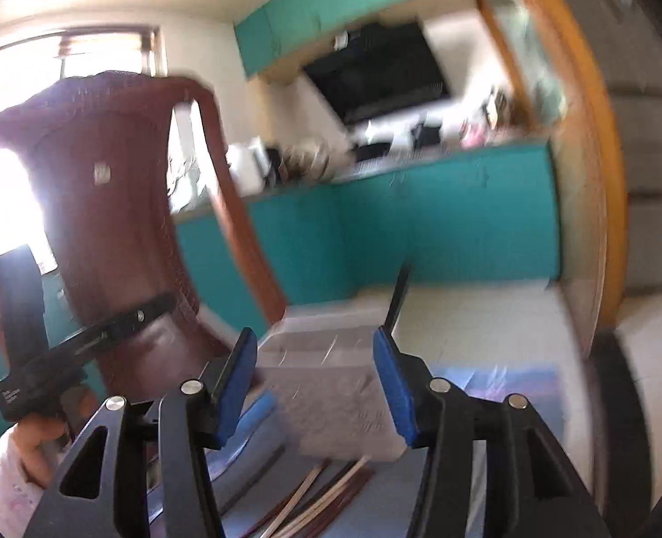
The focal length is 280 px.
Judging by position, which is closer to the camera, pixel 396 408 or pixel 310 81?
pixel 396 408

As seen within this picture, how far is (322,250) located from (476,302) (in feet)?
2.942

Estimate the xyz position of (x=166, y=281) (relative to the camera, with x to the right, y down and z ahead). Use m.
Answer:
(-0.207, 0.017, 0.305)

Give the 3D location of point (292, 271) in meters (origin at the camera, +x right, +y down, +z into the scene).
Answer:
(-0.183, 0.012, 1.310)

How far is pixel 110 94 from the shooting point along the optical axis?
0.234 metres

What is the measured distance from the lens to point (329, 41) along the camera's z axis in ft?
4.681

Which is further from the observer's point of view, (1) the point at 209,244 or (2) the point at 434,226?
(2) the point at 434,226

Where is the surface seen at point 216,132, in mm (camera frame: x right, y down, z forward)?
(-180, -215, 372)

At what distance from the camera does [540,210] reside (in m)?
1.065

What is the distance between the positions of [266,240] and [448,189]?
934 millimetres

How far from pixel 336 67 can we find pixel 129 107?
5.538 ft

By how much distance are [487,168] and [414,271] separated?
72.1cm

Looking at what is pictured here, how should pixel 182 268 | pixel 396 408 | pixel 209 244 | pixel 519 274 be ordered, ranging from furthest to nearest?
pixel 519 274, pixel 209 244, pixel 182 268, pixel 396 408

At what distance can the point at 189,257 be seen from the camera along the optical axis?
85.0cm

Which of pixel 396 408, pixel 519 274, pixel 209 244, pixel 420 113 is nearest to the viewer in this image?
pixel 396 408

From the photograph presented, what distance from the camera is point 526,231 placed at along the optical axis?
3.742 ft

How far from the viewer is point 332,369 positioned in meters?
0.220

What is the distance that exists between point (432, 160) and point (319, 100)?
46.23 inches

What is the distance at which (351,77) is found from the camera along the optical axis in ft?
5.029

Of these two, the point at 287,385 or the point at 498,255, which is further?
the point at 498,255

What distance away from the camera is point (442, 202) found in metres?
1.336

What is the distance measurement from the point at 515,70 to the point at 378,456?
1927 millimetres

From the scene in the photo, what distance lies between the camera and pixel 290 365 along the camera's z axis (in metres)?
0.234
